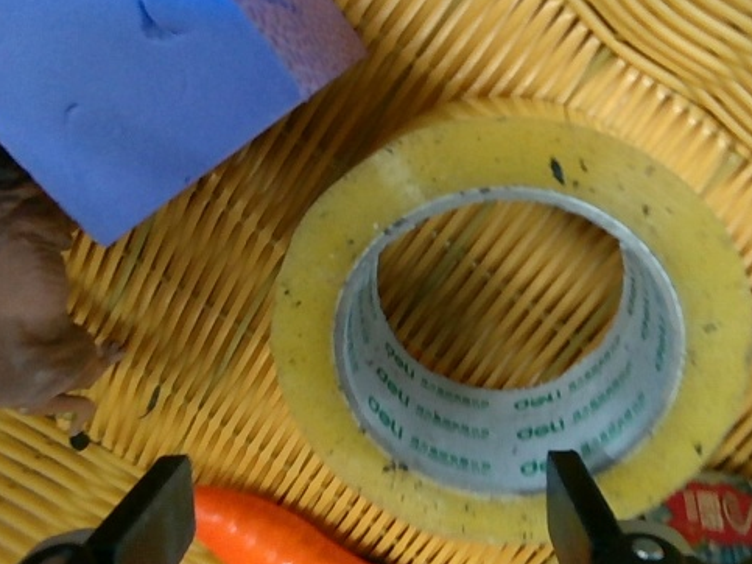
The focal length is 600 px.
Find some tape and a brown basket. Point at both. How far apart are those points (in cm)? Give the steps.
Tape: pixel (447, 454), depth ≈ 16.6 cm
Brown basket: pixel (665, 2), depth ≈ 13.4 cm
Offset in the image plane ≈ 12.2 cm
Depth offset = 16.6 - 13.4 = 3.2 cm
Straight-line distance = sqrt(offset in the image plane^2 + depth offset^2) = sqrt(12.2^2 + 3.2^2) = 12.6 cm
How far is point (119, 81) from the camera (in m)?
0.114
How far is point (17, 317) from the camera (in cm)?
15.2
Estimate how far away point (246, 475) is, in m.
0.220
